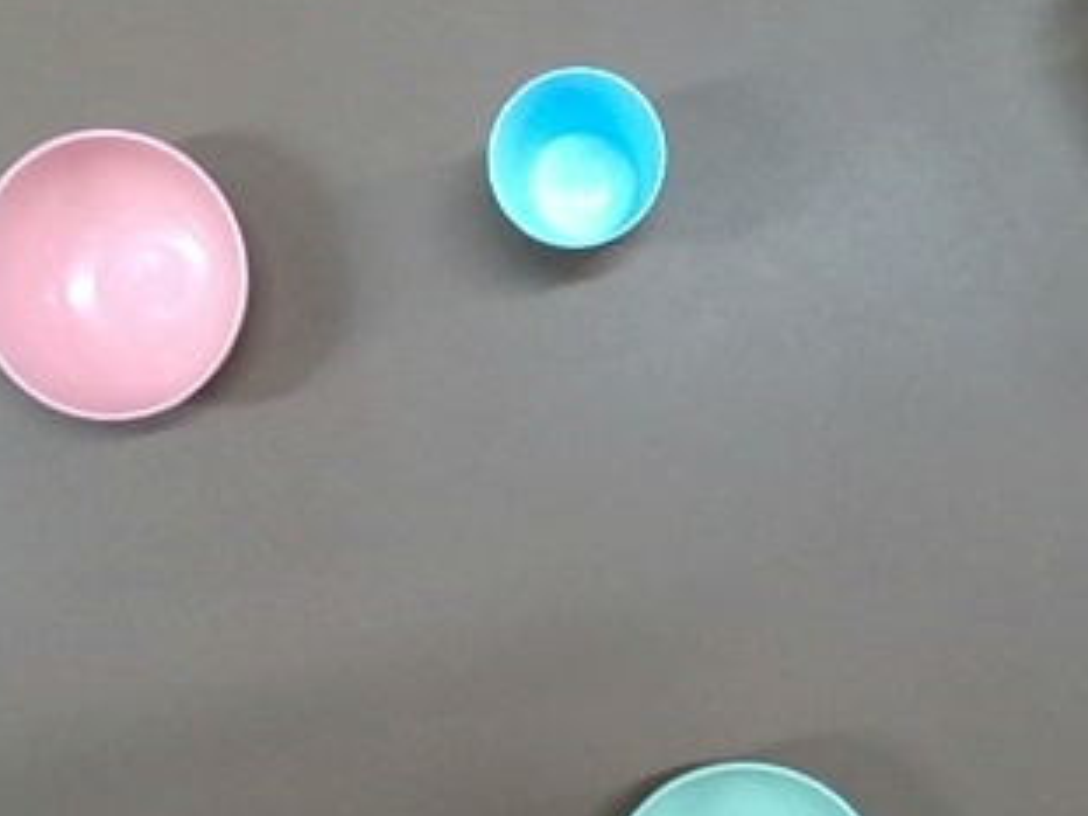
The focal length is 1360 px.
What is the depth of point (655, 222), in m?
0.666
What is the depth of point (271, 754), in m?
0.708
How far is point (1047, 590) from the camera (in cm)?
67.0
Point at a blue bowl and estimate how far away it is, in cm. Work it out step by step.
Location: (578, 148)
Endpoints: (577, 68), (577, 246)
Apparent span = 246 - 68 = 178 px
Real span ≈ 8.3 cm
Depth = focal length * real span / apparent span = 1360 * 8.3 / 178 = 63.4 cm
